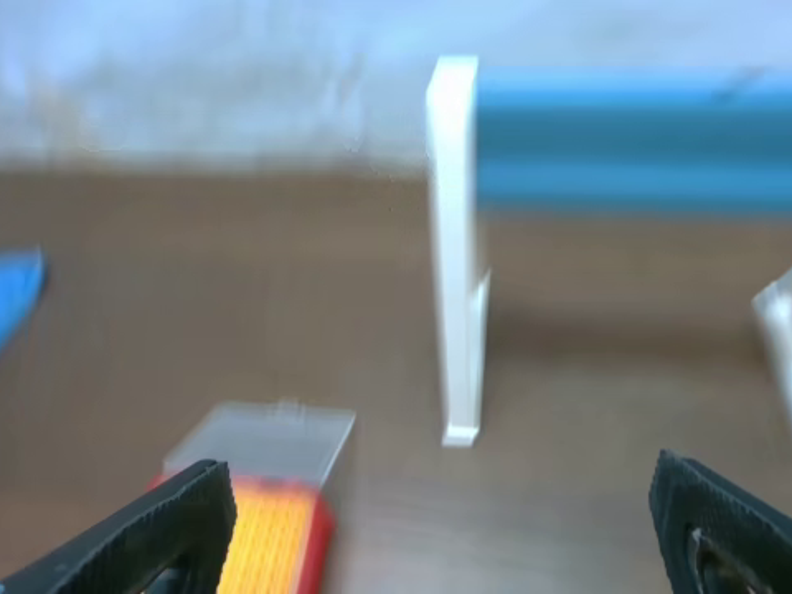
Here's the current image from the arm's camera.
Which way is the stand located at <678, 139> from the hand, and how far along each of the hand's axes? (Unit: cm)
Right by 11.3 cm, up by 1.7 cm and forward by 20.2 cm

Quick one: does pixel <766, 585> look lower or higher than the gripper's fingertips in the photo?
Lower

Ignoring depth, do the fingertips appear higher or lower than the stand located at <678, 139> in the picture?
Lower

